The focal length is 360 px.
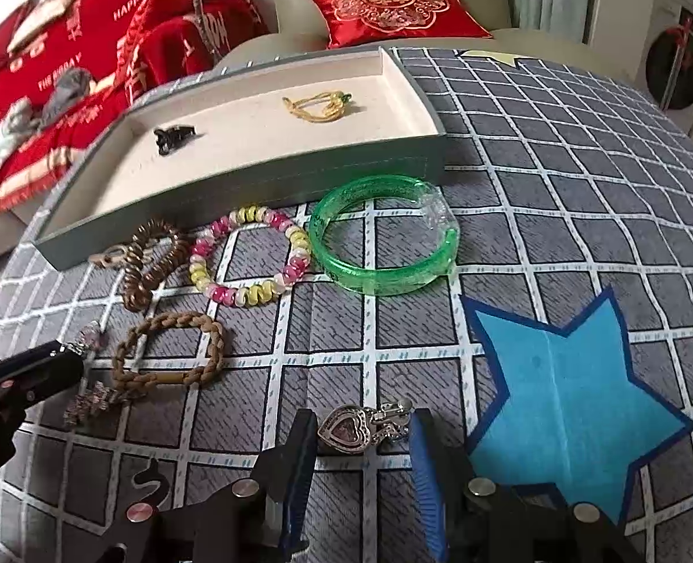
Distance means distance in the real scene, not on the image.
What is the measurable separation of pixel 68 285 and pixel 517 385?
285mm

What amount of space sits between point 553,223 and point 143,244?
0.237 m

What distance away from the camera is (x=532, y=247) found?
16.9cm

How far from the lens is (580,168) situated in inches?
8.34

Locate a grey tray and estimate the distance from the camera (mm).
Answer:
[232,190], 191 mm

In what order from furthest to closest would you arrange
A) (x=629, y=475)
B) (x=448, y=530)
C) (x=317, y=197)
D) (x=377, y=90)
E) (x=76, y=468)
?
(x=377, y=90) → (x=317, y=197) → (x=76, y=468) → (x=629, y=475) → (x=448, y=530)

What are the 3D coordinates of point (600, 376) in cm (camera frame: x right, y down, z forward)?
(11.1, 3.8, 12.3)

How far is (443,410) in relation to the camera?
126 millimetres

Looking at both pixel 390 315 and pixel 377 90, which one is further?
pixel 377 90

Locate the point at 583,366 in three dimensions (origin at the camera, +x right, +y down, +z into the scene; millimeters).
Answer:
(103, 34, 127)

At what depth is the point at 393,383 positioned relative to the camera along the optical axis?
13.5 cm

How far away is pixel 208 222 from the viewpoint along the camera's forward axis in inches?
8.09

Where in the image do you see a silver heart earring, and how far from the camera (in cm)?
[351,429], 12.5 cm

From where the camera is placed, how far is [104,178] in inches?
11.01

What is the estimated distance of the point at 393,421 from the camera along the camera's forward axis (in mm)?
125

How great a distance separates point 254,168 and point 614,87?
19.42 inches

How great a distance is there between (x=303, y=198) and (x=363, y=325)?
89mm

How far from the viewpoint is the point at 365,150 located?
0.595 ft

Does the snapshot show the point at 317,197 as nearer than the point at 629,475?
No
